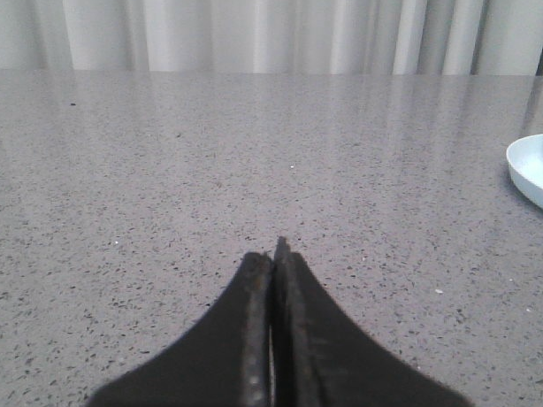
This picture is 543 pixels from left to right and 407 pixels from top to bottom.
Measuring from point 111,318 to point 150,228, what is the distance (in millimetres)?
82

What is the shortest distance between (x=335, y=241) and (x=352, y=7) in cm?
53.1

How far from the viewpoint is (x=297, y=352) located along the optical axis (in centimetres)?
7.6

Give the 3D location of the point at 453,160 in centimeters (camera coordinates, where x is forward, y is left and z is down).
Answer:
(39.1, -16.4, -3.9)

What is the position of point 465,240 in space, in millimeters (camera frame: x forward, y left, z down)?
(278, -124, 23)

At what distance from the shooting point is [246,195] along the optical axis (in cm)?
32.9

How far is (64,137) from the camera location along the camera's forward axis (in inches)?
17.19

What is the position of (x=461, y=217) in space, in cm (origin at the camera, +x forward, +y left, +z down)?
(30.3, -13.2, 0.9)

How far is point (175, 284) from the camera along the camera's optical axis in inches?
9.38

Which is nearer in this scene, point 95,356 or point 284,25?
point 95,356

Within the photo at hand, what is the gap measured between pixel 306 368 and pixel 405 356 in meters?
0.14

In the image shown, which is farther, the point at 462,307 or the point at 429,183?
the point at 429,183

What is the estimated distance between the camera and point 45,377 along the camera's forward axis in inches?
7.34

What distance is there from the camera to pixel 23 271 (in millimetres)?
248

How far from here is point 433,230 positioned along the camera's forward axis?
28.8 centimetres

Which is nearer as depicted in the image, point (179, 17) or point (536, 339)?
point (536, 339)

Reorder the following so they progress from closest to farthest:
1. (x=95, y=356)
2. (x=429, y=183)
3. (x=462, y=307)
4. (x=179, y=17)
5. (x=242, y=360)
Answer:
(x=242, y=360) → (x=95, y=356) → (x=462, y=307) → (x=429, y=183) → (x=179, y=17)

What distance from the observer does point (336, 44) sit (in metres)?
0.70

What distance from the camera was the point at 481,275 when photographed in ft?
0.81

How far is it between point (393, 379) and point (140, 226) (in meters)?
0.25

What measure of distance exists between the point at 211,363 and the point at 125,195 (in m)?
0.28

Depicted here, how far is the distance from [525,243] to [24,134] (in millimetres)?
454

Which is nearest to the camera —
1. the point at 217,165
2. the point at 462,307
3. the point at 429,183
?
the point at 462,307
